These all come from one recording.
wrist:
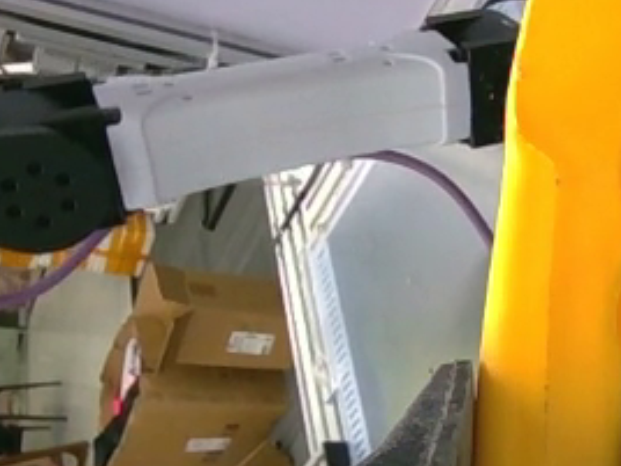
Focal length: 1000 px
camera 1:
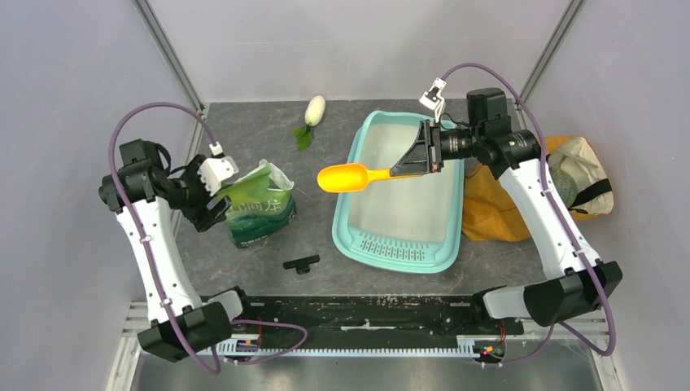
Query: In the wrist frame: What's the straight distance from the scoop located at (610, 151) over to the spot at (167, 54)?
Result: 82.3 centimeters
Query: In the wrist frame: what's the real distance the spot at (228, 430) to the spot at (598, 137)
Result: 319.9 centimeters
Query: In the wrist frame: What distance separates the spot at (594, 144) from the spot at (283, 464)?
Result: 306.9 centimeters
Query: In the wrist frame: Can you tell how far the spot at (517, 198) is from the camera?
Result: 15.6 centimeters
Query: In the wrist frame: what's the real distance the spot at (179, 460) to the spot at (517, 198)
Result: 331.5 centimeters
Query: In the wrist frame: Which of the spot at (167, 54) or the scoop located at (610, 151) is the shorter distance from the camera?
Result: the scoop located at (610, 151)
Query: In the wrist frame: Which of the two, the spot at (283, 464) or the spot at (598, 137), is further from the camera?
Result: the spot at (283, 464)
